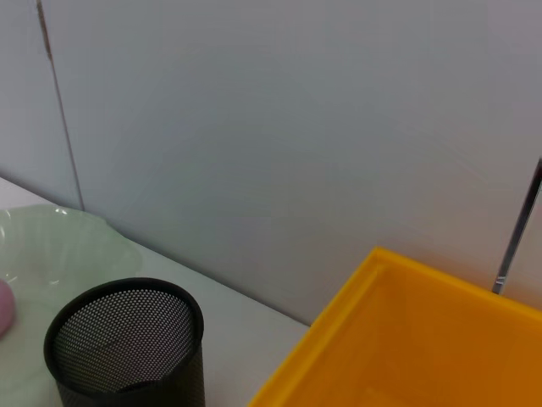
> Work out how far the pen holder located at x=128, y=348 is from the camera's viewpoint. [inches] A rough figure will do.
I'd estimate 13 inches.
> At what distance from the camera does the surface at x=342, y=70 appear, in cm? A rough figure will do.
The surface at x=342, y=70 sits about 32 centimeters away.
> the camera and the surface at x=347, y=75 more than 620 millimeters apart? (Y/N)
N
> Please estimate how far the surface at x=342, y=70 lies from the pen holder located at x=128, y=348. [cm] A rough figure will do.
About 22 centimeters.
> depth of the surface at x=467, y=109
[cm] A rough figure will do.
Estimated at 29 centimeters.
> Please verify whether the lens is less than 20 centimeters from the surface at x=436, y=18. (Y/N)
N
